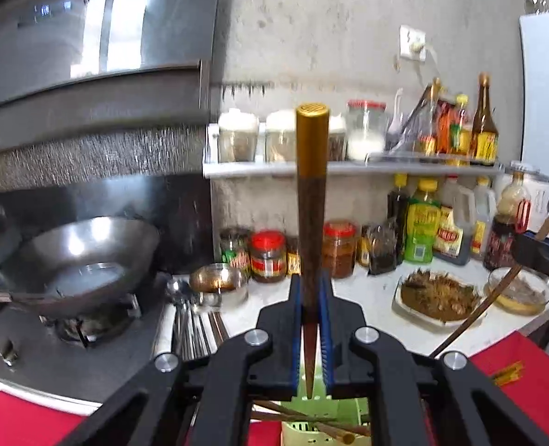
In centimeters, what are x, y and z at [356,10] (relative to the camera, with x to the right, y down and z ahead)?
(19.0, -53.7, 55.1)

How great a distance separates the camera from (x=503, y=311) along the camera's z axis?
1.551ft

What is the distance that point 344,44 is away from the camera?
22.89 inches

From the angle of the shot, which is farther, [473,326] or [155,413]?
[473,326]

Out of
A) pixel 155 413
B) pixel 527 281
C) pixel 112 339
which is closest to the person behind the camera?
pixel 155 413

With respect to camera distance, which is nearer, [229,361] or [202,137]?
[229,361]

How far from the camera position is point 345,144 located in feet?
1.893

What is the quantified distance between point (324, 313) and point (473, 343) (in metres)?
0.512

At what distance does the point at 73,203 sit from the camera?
595 millimetres

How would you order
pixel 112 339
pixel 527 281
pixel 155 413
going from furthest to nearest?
pixel 527 281 > pixel 112 339 > pixel 155 413

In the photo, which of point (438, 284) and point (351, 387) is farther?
point (438, 284)

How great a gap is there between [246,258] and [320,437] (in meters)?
0.483

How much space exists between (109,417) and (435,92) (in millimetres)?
774

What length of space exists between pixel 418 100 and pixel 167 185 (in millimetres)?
614

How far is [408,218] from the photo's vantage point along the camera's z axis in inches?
28.26

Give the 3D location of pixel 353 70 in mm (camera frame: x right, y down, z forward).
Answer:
(186, -374, 607)

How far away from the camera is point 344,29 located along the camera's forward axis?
0.568 metres

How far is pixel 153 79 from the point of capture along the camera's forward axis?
0.517 meters

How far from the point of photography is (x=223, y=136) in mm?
523

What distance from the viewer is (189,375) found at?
0.071m

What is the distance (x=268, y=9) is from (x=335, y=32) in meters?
0.173

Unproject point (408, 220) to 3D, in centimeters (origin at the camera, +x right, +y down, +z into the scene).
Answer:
(36.4, -0.5, 72.0)

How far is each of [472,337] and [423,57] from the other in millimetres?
715
